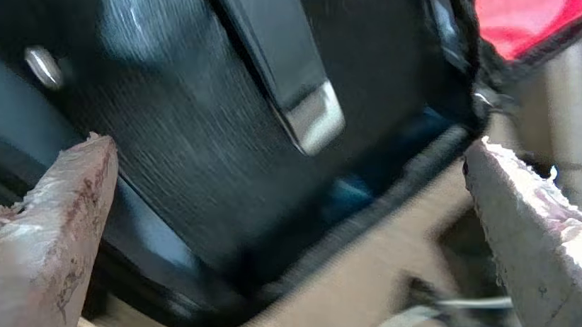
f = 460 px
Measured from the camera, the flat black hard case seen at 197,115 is 7.5 in away.
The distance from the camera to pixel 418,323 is 26.7 in.
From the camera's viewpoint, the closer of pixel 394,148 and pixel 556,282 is pixel 556,282.
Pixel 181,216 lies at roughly 8.2 in from the camera.
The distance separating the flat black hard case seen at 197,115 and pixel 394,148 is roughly 4.6 in.
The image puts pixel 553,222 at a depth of 3.6 in.
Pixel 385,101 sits 9.7 in from the camera.
